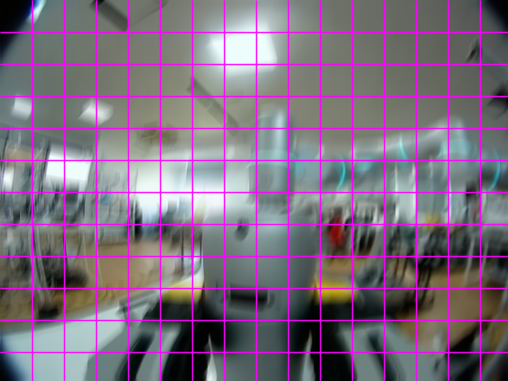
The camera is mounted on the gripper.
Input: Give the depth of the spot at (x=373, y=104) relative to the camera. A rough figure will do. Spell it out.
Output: two hundred twenty-five centimetres
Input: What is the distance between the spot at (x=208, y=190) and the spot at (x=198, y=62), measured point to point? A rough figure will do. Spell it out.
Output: four hundred twenty-two centimetres
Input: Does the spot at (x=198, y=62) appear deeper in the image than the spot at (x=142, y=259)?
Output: no
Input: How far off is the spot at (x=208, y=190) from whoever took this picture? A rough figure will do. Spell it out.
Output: five hundred seventy centimetres
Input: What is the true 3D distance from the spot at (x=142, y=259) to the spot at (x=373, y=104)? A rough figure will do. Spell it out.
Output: four hundred sixty-three centimetres
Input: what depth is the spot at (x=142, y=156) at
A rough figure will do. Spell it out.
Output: four hundred ninety-one centimetres
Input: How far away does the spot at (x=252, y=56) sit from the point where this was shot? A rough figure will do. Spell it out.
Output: one hundred sixty-six centimetres
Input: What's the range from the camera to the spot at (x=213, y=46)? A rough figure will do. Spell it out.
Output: one hundred forty-nine centimetres
